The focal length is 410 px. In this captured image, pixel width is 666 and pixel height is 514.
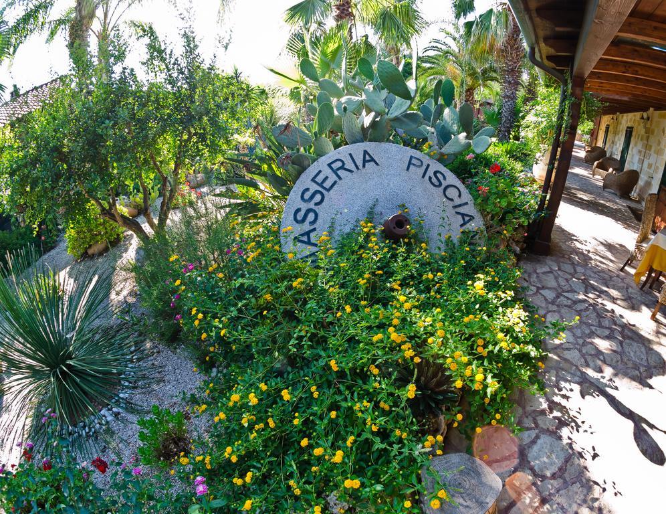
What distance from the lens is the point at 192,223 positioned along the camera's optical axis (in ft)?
16.3

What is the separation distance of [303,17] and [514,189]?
9031mm

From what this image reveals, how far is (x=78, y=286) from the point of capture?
4.06m

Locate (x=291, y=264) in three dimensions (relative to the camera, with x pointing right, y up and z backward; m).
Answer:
(-0.31, -0.06, -3.00)

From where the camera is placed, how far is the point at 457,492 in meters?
2.11

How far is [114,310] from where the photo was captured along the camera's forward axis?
507 centimetres

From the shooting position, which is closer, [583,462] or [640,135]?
[583,462]

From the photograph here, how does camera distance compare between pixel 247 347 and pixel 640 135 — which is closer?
pixel 247 347

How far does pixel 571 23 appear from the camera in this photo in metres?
3.73

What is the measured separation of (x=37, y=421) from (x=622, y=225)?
838 centimetres

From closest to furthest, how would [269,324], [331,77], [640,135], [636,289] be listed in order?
[269,324] < [636,289] < [331,77] < [640,135]

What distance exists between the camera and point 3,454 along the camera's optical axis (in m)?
3.33

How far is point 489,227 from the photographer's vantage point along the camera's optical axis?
453 cm

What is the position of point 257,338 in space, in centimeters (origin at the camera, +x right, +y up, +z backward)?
(-48, -52, -261)

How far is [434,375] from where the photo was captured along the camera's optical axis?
269 cm

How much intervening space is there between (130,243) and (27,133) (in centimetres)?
369

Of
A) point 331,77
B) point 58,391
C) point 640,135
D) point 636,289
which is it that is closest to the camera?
point 58,391

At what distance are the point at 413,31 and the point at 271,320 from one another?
11986mm

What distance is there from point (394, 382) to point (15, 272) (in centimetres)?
335

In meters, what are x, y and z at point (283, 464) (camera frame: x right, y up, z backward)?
(-0.28, -1.14, -2.27)

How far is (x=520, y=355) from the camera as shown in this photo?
9.21 ft

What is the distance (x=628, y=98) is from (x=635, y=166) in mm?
2948

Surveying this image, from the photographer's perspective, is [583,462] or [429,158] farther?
[429,158]
